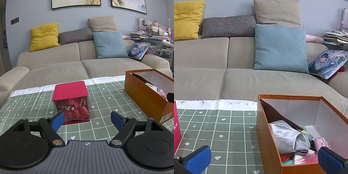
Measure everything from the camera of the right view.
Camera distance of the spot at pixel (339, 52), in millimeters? 1205 mm
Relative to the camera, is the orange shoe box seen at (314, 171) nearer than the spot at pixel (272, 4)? Yes
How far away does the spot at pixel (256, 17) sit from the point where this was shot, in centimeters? 143.5 cm
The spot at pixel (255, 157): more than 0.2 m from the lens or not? Yes
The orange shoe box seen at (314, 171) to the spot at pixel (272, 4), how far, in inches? 58.0 in
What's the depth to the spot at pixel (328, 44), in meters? 1.504 m
